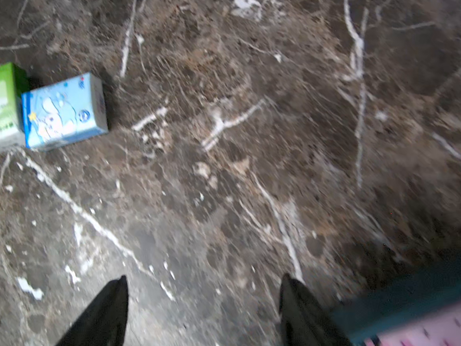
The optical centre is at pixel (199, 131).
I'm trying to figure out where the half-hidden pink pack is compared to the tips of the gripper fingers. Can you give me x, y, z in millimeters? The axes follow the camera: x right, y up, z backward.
[139, -52, -50]
